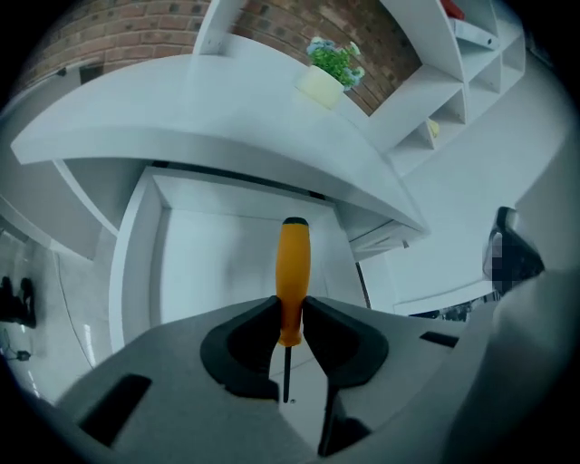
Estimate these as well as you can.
- How wide should I open the fingers to get around the orange handle?
- Roughly 2.4cm
- the depth at the orange handle?
- Roughly 9.8cm
